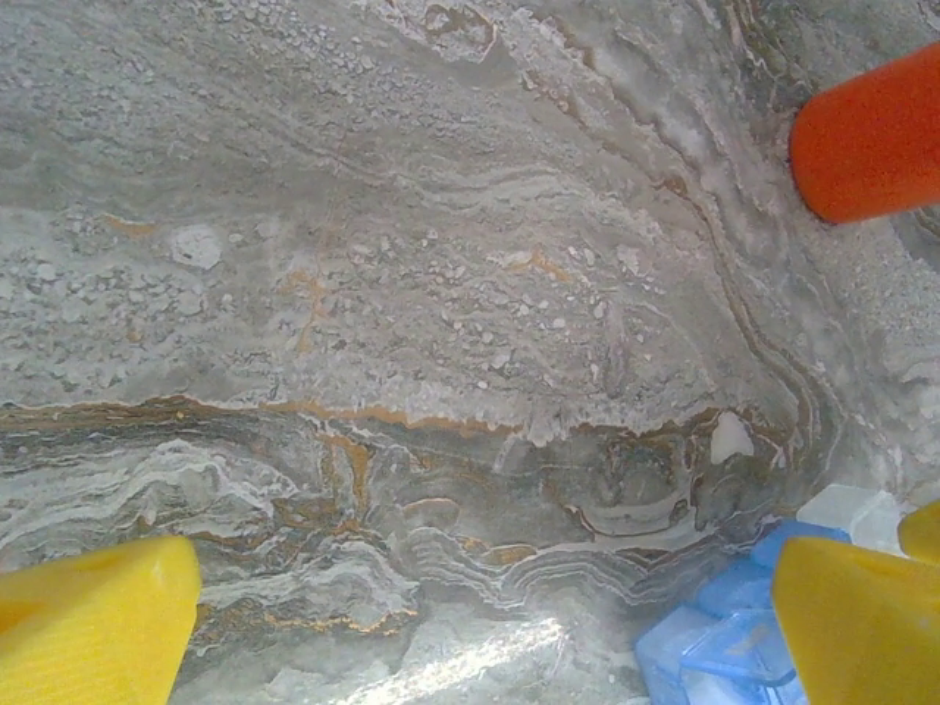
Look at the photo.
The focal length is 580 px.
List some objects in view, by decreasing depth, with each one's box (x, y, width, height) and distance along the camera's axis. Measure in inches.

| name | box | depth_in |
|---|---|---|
| orange cylinder | [790, 43, 150, 180] | 7.9 |
| blue plastic pill organizer | [636, 520, 214, 185] | 6.7 |

